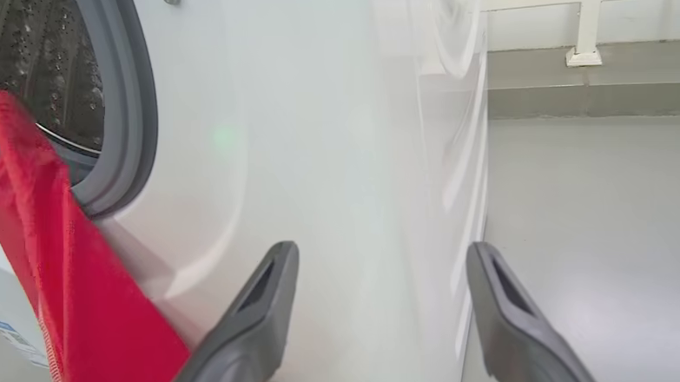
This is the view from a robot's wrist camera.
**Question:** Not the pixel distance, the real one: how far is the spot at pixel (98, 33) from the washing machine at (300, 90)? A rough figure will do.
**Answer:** Just about 12cm.

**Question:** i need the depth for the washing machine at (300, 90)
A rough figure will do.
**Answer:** It's about 19cm away.

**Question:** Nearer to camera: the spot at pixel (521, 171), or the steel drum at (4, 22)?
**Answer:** It looks like the steel drum at (4, 22) is nearer.

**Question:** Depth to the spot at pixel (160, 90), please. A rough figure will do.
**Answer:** 24cm.

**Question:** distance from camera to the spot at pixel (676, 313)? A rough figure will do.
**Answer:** Estimated at 48cm.

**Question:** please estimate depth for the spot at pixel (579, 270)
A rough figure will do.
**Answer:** 57cm or so.

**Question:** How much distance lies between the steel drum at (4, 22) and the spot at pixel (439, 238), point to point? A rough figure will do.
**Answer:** My estimate is 58cm.

